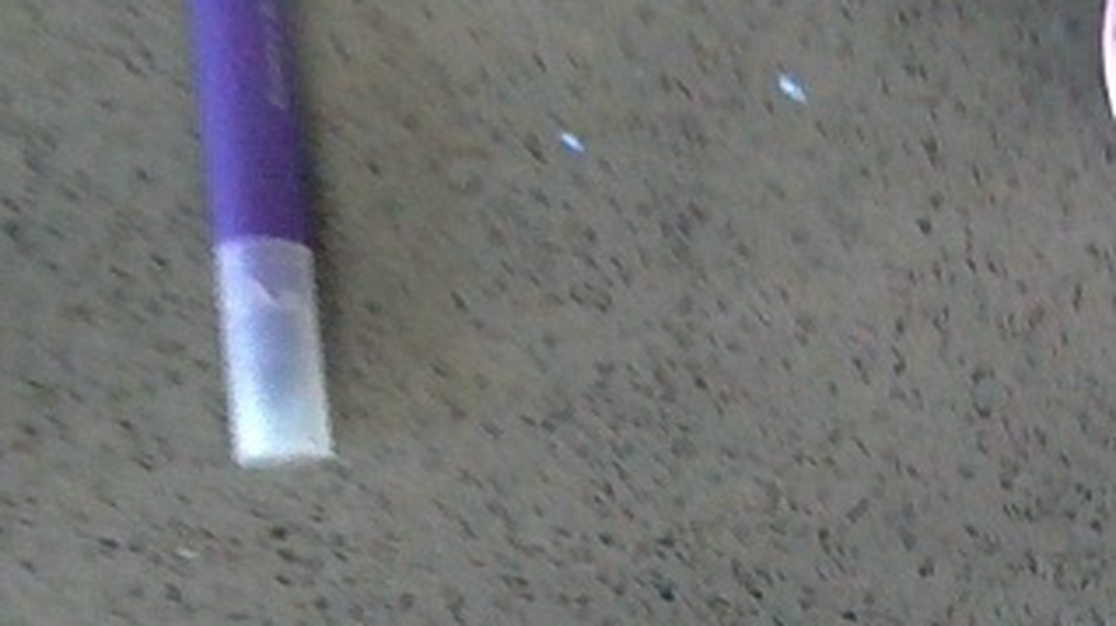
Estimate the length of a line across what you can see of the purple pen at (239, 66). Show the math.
Real size ≈ 1.4 cm
Opposite edges: (197, 71), (288, 62)
Apparent size = √((288 − 197)² + (71 − 62)²) = 91 px
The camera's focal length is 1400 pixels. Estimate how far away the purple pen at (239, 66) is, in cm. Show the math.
Depth = focal length × real size / apparent size = 1400 × 1.4 / 91 = 21.5 cm
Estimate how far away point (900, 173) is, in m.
0.231
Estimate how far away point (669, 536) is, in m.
0.227
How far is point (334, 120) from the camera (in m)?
0.232
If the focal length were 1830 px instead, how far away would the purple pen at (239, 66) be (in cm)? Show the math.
Depth = focal length × real size / apparent size = 1830 × 1.4 / 91 = 28.2 cm
